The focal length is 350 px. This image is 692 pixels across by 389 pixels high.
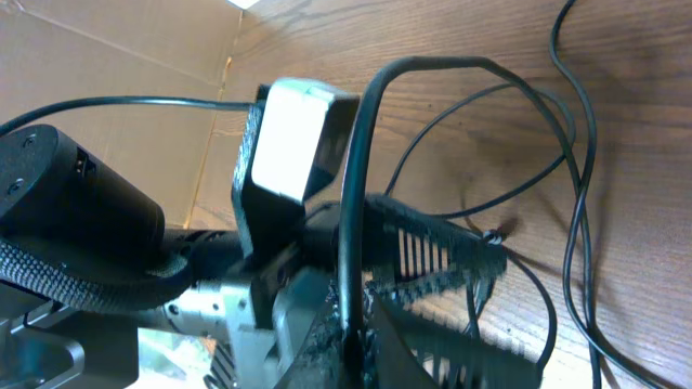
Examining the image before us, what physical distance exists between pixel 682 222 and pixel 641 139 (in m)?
0.06

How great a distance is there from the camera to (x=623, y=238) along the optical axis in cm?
24.4

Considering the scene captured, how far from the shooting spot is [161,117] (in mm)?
852

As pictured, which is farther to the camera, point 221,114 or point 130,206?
point 221,114

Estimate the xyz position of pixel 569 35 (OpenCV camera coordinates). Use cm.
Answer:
(18.8, -13.4, 29.4)

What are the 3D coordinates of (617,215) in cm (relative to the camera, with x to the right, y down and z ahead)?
(19.3, 1.5, 24.8)

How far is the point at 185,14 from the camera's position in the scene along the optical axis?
85.0cm

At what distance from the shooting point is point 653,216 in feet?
0.77

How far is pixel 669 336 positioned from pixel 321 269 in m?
0.23

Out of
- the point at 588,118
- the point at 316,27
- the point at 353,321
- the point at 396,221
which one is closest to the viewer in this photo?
the point at 353,321

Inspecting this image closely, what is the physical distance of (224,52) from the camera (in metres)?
0.92

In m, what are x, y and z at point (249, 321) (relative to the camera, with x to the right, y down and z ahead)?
(-0.033, 0.043, 0.118)

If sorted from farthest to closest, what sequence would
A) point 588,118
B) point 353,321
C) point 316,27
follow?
1. point 316,27
2. point 588,118
3. point 353,321

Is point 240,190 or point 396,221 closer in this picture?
point 240,190

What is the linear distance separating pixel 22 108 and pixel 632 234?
994 mm

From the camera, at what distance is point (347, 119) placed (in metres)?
0.14

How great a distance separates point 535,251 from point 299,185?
0.778 feet

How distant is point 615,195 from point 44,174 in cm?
32.6

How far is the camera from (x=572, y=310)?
25.7cm

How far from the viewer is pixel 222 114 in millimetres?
890

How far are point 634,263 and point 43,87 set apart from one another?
99.1 centimetres

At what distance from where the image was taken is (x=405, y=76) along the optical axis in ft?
1.41

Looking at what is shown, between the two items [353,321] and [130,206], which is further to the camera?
[130,206]
